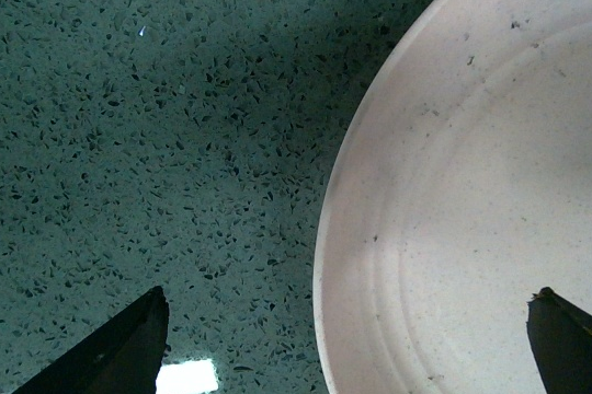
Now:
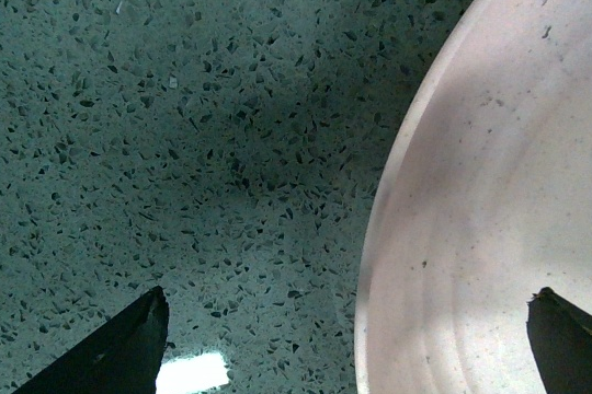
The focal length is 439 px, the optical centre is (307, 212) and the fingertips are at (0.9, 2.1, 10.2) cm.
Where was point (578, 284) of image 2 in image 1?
[499, 259]
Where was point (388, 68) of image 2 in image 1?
[350, 85]
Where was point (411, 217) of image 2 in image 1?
[364, 199]
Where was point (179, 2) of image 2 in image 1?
[189, 28]
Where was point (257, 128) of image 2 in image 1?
[246, 127]
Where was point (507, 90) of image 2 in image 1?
[440, 103]
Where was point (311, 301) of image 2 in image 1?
[286, 268]
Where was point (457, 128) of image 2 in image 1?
[401, 132]
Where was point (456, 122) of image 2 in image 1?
[399, 127]
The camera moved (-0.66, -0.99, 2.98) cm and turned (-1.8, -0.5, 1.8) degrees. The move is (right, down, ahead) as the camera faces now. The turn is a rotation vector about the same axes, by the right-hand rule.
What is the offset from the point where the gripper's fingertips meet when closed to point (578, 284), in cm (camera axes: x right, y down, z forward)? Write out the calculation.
In image 1: (499, 259)
Lens distortion: small
With the camera's turn undone = (499, 259) rotated by (1.8, 0.5, -1.8) degrees = (504, 239)
Disparity in x = 504 − 578 = -74 px
Pixels from centre = 504 − 307 = 197 px
Depth = (focal length × move right − pixels from centre × move ahead) / disparity = (439 × (-0.66) − 197 × 2.98) / (-74) = (-289.74 − 587.06) / (-74) = -876.8 / (-74) = 11.8 cm
Right of the camera = (x − centre x) × depth / focal length = (578 − 307) × 11.8 / 439 = 7.3 cm
Down from the camera = (y − centre y) × depth / focal length = (284 − 212) × 11.8 / 439 = 1.9 cm
From the fingertips = (right, down, depth) − fingertips = (7.3, 1.9, 11.8) − (0.9, 2.1, 10.2) = (6.4, -0.2, 1.6) cm
Between the fingers? no
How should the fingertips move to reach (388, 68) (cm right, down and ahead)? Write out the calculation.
In image 1: (350, 85)
Lens distortion: small
With the camera's turn undone = (350, 85) rotated by (1.8, 0.5, -1.8) degrees = (350, 68)
Disparity in x = 350 − 388 = -38 px
Pixels from centre = 350 − 307 = 43 px
Depth = (focal length × move right − pixels from centre × move ahead) / disparity = (439 × (-0.66) − 43 × 2.98) / (-38) = (-289.74 − 128.14) / (-38) = -417.88 / (-38) = 11.0 cm
Right of the camera = (x − centre x) × depth / focal length = (388 − 307) × 11.0 / 439 = 2.0 cm
Down from the camera = (y − centre y) × depth / focal length = (68 − 212) × 11.0 / 439 = -3.6 cm
From the fingertips = (right, down, depth) − fingertips = (2.0, -3.6, 11.0) − (0.9, 2.1, 10.2) = (1.1, -5.7, 0.8) cm
Between the fingers? no
